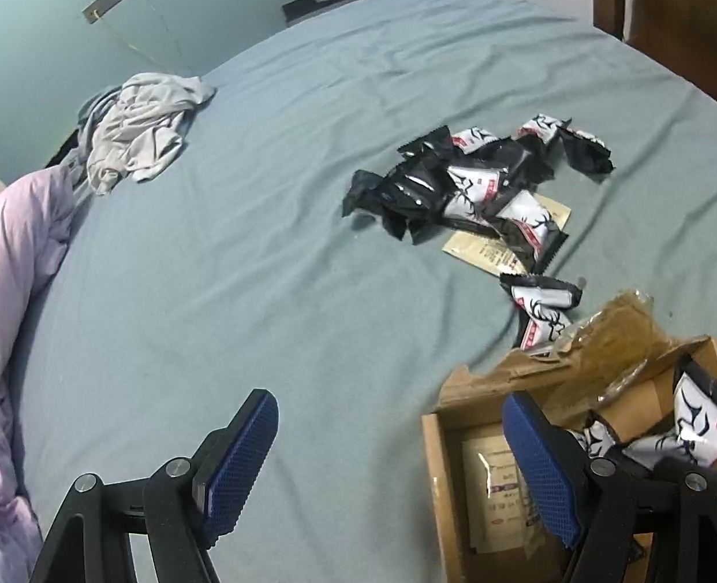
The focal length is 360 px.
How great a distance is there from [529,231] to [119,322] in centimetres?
42.9

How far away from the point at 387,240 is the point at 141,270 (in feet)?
1.007

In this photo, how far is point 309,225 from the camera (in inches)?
12.76

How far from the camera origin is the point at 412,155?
0.911ft

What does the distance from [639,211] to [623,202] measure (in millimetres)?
18

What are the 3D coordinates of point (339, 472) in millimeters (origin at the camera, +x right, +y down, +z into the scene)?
(-14, 119, 215)

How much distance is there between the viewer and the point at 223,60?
4.323 feet

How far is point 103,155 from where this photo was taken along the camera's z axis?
53.6 cm

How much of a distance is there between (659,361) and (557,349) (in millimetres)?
81

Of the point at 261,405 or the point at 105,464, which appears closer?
the point at 261,405

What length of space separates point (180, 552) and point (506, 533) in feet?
0.654

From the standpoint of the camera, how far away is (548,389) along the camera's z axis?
0.459 feet

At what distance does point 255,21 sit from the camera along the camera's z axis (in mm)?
1225

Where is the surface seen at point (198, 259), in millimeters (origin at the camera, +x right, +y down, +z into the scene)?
(-171, -35, 353)

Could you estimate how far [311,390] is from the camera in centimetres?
24.8

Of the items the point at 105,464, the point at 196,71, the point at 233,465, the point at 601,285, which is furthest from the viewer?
the point at 196,71

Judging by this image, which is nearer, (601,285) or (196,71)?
(601,285)

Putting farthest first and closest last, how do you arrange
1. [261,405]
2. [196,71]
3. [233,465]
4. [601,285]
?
[196,71], [601,285], [261,405], [233,465]

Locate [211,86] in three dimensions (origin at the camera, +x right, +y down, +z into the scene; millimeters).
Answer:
(-304, -408, 590)

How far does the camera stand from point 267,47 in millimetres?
651

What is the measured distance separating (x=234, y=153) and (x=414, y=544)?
471 millimetres

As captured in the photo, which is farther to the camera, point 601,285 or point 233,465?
point 601,285

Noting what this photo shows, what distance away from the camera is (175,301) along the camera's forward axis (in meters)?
0.335
